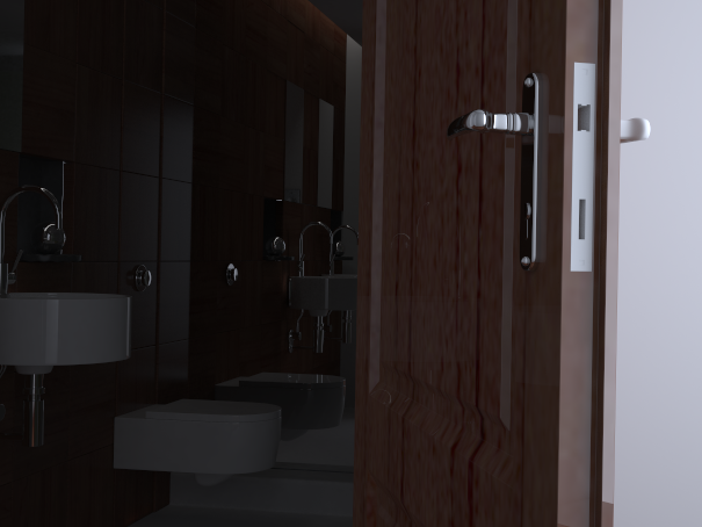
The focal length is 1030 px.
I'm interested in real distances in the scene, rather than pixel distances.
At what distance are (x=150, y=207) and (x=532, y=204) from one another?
10.8 ft

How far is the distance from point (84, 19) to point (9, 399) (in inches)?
48.8

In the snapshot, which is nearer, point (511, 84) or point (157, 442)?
point (511, 84)

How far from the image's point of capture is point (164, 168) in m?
3.98

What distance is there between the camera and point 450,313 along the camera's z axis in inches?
36.4

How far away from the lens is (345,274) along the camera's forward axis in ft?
13.4

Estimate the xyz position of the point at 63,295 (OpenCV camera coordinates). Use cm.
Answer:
(-83, 9, 303)

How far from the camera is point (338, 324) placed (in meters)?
4.11

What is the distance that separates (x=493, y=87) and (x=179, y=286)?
343cm

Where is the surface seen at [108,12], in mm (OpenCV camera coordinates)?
(-821, -854, 3545)

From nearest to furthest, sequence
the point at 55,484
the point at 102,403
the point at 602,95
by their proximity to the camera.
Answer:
the point at 602,95 < the point at 55,484 < the point at 102,403

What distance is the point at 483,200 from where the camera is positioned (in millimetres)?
839

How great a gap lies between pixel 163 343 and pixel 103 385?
0.46 metres

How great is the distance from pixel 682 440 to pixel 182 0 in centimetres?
328

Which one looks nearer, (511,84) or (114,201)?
(511,84)

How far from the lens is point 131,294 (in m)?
3.76

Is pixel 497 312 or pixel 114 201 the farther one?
pixel 114 201

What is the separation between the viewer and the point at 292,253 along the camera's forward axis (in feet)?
13.6

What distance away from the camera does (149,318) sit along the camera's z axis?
12.8 feet

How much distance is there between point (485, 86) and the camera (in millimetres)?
837

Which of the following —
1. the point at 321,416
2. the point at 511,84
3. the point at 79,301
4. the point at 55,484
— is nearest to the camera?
the point at 511,84

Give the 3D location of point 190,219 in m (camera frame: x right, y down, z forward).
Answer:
(-0.65, -0.18, 4.24)

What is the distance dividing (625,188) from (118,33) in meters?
2.69
